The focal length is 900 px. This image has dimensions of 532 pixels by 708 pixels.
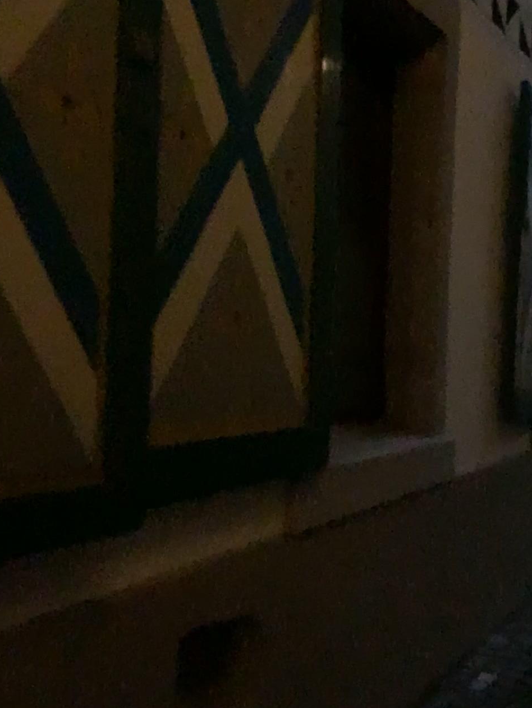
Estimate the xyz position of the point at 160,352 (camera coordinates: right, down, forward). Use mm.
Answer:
(-216, -3, 1845)

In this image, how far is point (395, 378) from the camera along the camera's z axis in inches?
134

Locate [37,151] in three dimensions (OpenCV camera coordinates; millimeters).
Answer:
(-375, -334, 1475)

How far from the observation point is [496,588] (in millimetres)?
4032

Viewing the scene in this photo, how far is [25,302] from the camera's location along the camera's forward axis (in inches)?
57.7

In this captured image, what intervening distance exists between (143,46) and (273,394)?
3.03 ft

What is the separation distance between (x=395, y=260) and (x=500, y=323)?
0.85 meters

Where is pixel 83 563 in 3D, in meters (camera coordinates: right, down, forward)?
(-0.35, 0.40, 1.77)

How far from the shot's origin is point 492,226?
385cm

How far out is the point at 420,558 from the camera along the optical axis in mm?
3239

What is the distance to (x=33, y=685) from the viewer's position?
1648 mm

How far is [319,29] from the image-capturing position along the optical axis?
7.96 ft

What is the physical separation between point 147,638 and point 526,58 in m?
3.43

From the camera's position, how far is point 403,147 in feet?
11.2

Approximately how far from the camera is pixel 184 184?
1898 mm

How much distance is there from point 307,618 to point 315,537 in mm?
216

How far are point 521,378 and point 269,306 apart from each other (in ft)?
7.89
